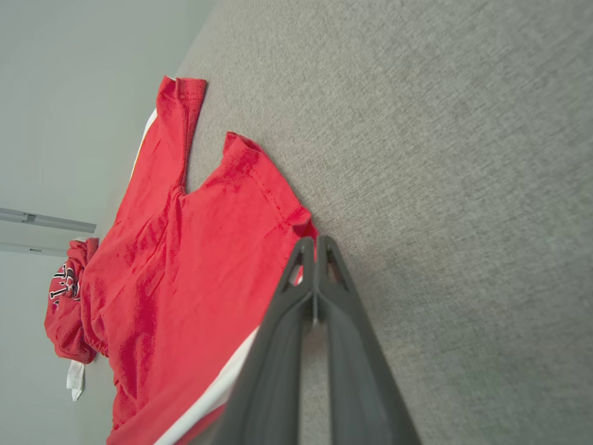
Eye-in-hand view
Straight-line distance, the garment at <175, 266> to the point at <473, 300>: 20.7 centimeters.
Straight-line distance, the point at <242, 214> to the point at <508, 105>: 13.5 centimeters.
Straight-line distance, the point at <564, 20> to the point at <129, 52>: 80.0 centimeters.
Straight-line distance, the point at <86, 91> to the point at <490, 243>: 89.7 centimeters.
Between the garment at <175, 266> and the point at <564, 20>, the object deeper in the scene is the garment at <175, 266>.
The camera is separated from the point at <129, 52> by 66.2 centimeters.
